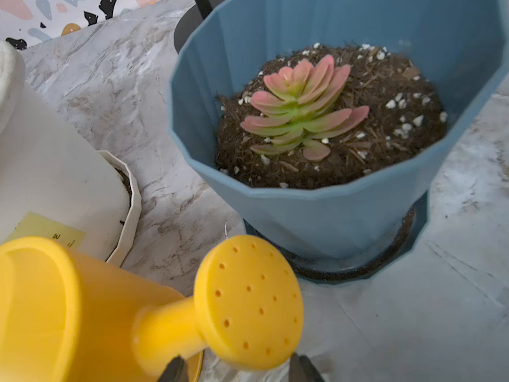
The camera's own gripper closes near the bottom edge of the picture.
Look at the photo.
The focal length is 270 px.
the small pinkish-green rosette succulent near (303, 111) sideways correction (cm):
right 3.2
fingertips to the small pinkish-green rosette succulent near (303, 111) along approach axis (cm):
9.0
